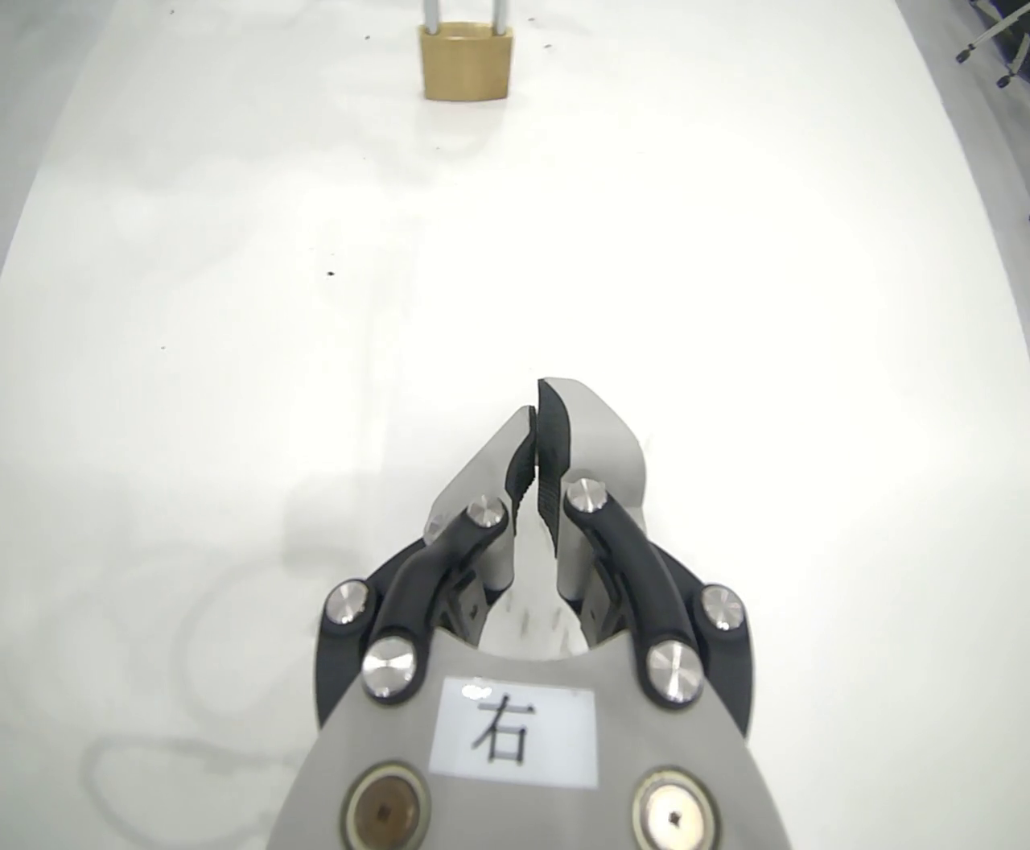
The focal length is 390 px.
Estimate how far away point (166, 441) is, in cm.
14.8
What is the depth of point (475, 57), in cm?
18.6
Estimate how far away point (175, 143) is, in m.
0.181
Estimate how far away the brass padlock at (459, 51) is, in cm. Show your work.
Real size ≈ 4.6 cm
Edge pixels: (421, 51), (512, 51)
Size in the image = 512 - 421 = 91 px
Depth = focal length · real size / size in the image = 390 · 4.6 / 91 = 19.7 cm
